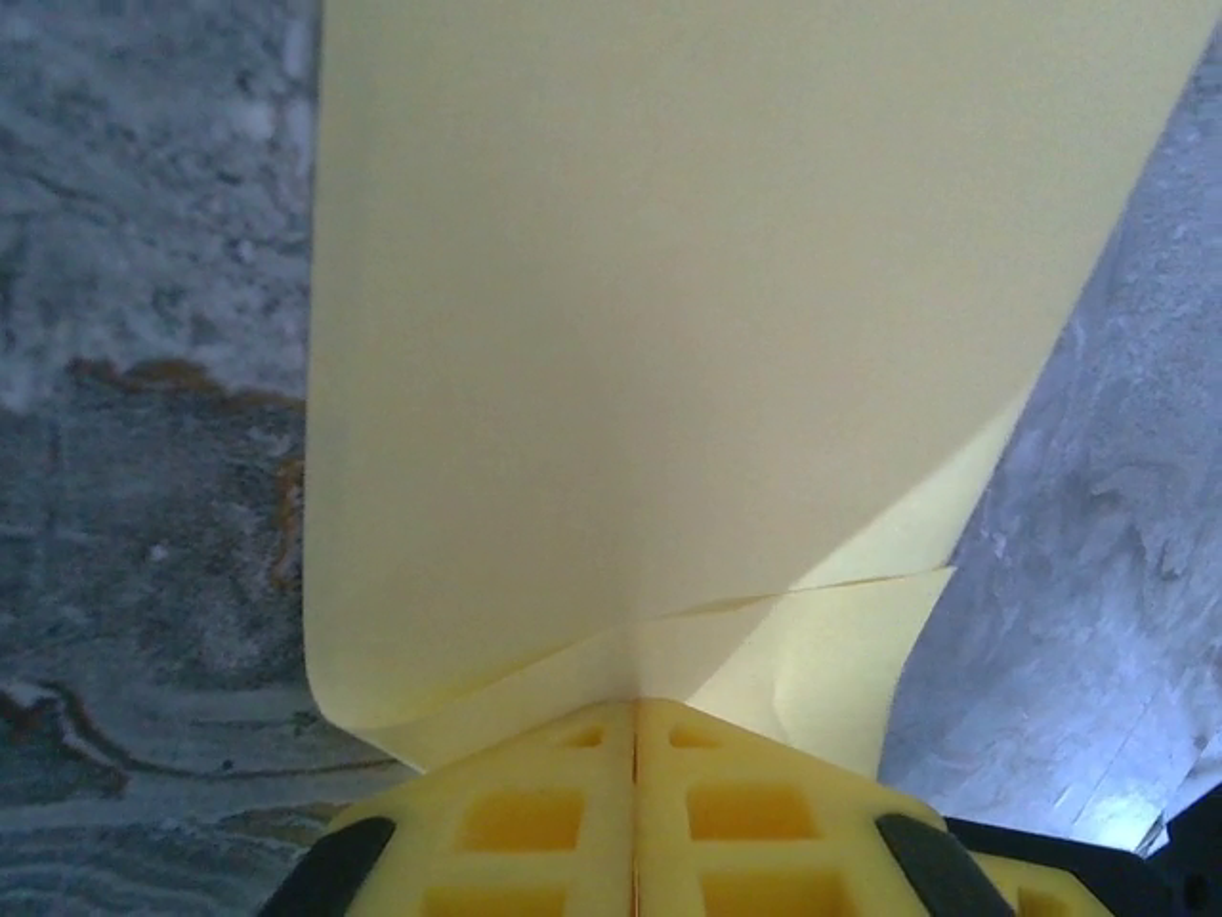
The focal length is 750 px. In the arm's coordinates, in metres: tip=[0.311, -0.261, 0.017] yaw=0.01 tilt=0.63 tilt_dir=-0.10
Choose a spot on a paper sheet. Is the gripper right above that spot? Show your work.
Paper sheet: pixel (697, 287)
Where the gripper would land: (617, 726)
Error right in the picture ≈ 0.010 m
Error up in the picture ≈ 0.055 m
Picture right, in the arm's axes = (cos(yaw), sin(yaw)) = (cos(0.01), sin(0.01)) = (1.000, 0.010)
Picture up, in the arm's axes = (-sin(yaw), cos(yaw)) = (-0.010, 1.000)
Move = error right × picture right + error up × picture up = 0.010 × (1.000, 0.010) + 0.055 × (-0.010, 1.000) = (0.009, 0.055) m
New position = tip + move = (0.311, -0.261) + (0.009, 0.055) = (0.320, -0.206) m
Length of the move = √(0.009² + 0.055²) = 0.056 m
Lined up (within 0.02 m)? 0.056 ≥ 0.02, so no
